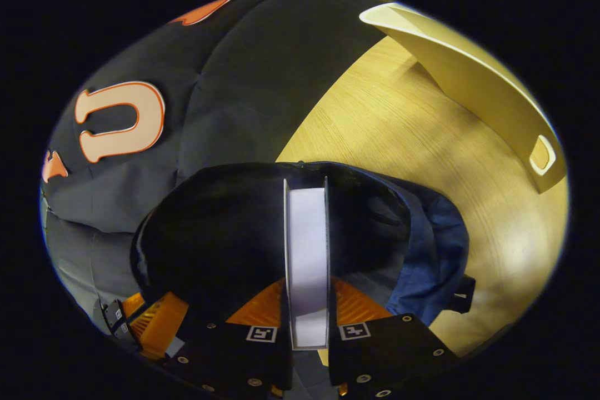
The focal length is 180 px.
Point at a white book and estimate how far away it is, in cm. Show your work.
Location: (305, 200)
Edges: (285, 265), (329, 263)
Apparent size = sqrt((329 - 285)^2 + (265 - 263)^2) = 44 px
Actual size: about 3.2 cm
Distance from the camera = focal length * actual size / apparent size = 180 * 3.2 / 44 = 13.1 cm
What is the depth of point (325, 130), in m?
0.409
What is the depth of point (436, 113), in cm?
18.7
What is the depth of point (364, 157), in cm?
31.9
